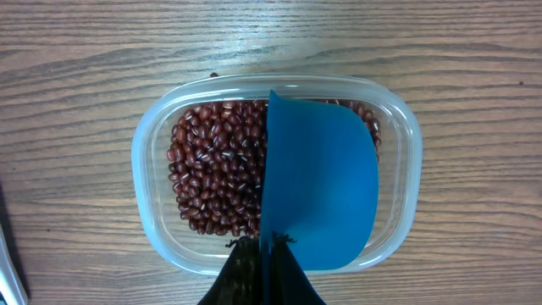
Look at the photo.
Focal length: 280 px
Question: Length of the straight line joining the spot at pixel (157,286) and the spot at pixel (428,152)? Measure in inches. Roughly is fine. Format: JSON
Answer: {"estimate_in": 11}

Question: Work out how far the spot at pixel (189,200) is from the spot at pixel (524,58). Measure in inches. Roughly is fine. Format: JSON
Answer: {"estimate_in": 11}

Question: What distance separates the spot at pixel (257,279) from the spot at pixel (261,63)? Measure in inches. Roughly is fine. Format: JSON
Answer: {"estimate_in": 7}

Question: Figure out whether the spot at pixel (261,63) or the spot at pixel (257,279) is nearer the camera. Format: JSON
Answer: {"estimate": "spot at pixel (257,279)"}

